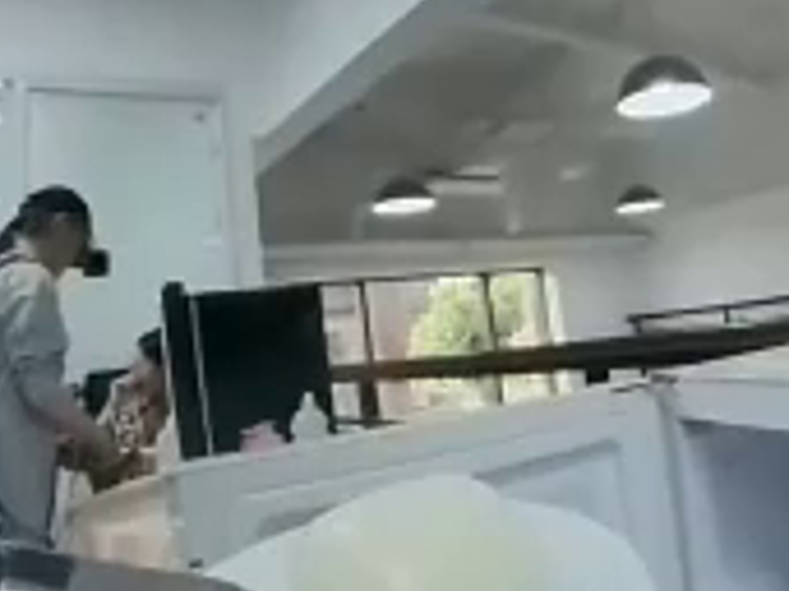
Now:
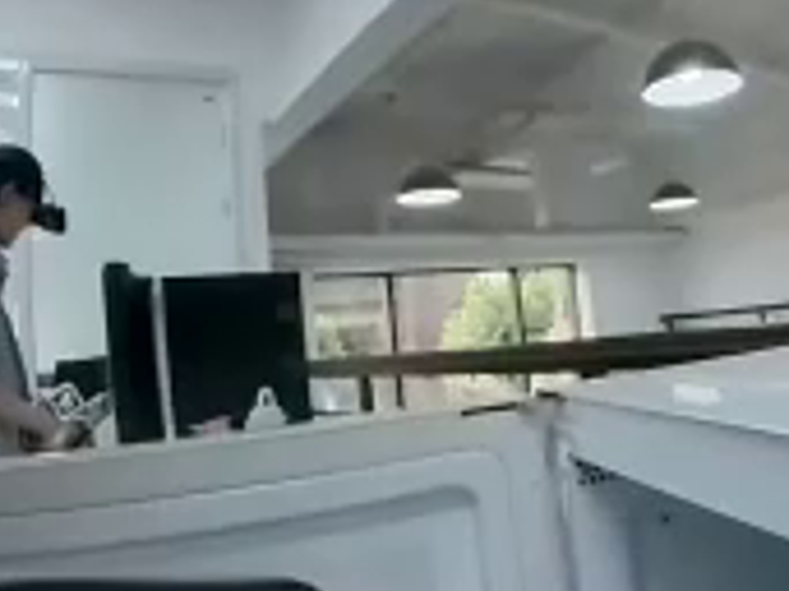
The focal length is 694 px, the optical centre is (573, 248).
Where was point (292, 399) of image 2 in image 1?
[326, 409]
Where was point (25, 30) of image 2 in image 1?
[24, 50]
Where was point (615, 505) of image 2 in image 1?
[713, 446]
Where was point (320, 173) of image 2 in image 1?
[296, 182]
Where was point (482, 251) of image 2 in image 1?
[453, 257]
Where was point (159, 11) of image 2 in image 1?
[150, 31]
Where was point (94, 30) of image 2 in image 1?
[87, 49]
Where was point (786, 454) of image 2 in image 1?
out of view
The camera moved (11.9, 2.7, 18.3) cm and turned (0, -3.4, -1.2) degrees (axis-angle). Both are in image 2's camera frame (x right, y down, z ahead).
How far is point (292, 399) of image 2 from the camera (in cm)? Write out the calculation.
In image 1: (326, 409)
Lens distortion: too large to triangulate
Depth by eye: about 158.9 cm
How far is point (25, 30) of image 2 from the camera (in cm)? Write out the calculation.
In image 1: (24, 50)
Lens distortion: too large to triangulate
Depth by eye: about 256.8 cm
